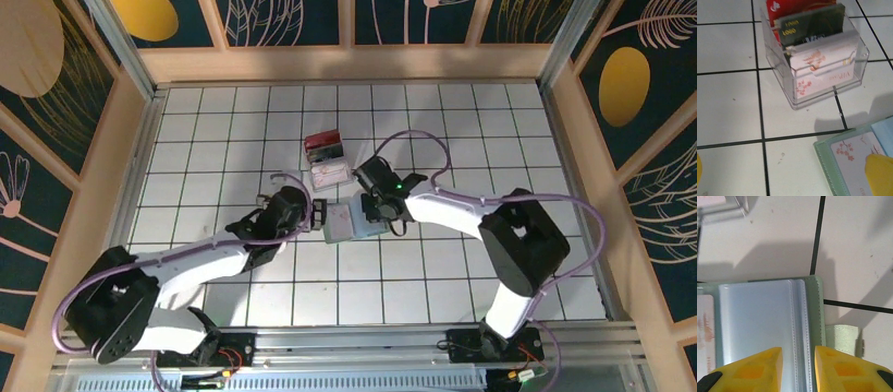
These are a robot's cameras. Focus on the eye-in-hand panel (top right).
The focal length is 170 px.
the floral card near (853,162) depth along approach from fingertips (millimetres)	60
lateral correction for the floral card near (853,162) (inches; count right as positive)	3
